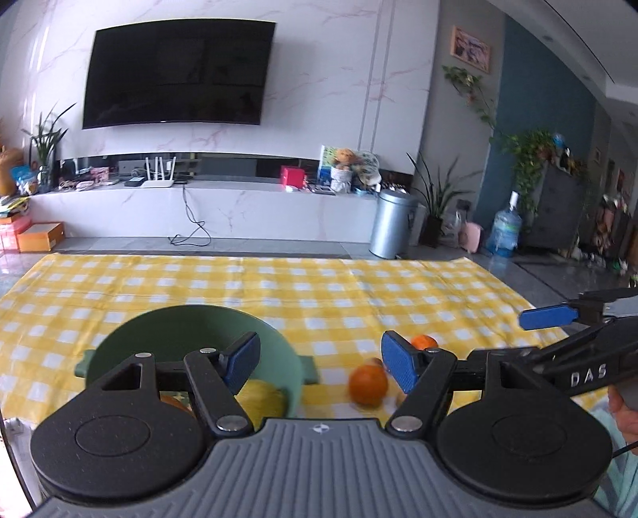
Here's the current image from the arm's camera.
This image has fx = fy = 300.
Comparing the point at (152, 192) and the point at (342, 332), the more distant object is the point at (152, 192).
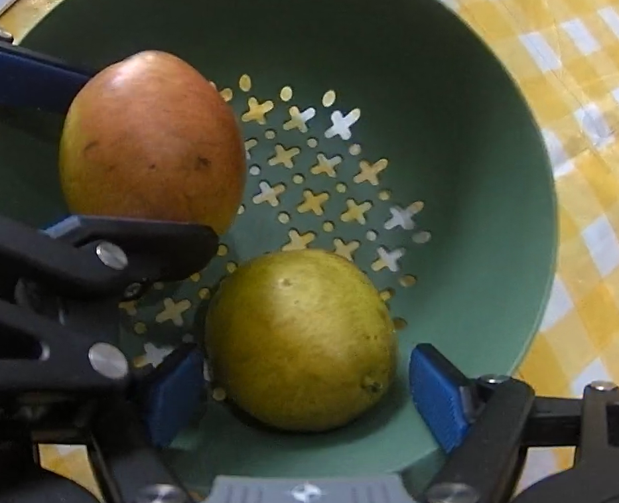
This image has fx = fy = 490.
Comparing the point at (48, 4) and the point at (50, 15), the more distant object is the point at (48, 4).
